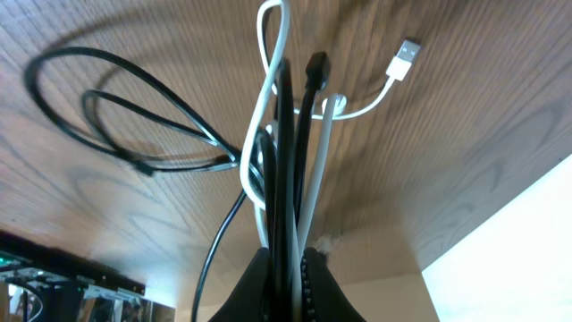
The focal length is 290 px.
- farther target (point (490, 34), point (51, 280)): point (51, 280)
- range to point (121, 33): 7 inches
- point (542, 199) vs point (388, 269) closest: point (542, 199)
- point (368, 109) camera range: 10 inches
